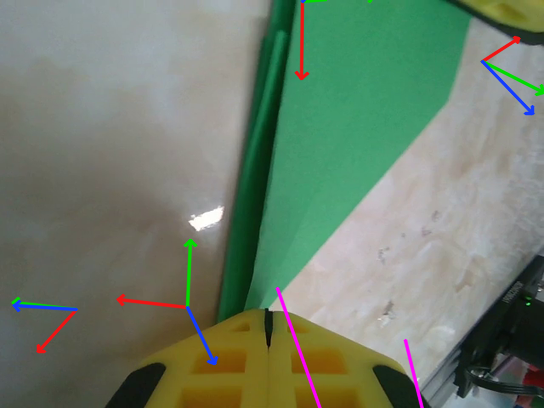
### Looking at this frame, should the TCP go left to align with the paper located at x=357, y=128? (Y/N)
N

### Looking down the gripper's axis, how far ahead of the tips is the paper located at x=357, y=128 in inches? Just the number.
1.5

